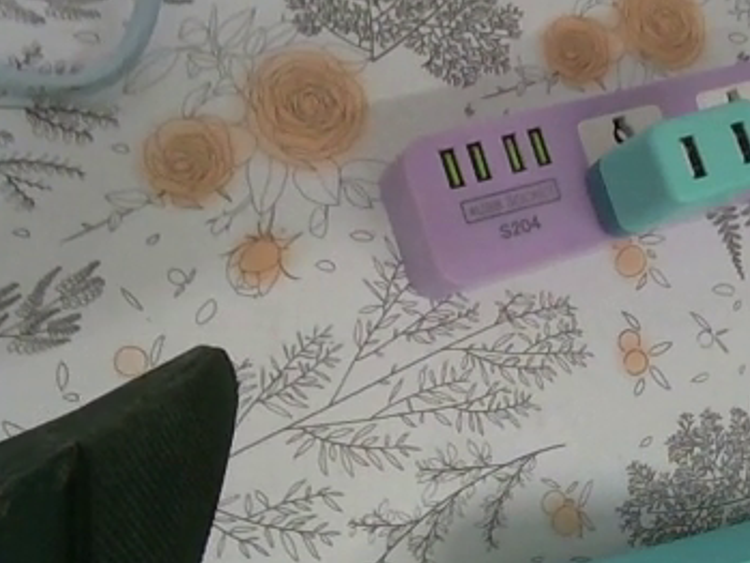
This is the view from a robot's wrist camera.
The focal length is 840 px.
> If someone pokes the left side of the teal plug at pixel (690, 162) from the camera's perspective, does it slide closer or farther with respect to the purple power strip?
Farther.
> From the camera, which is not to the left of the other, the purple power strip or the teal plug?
The teal plug.
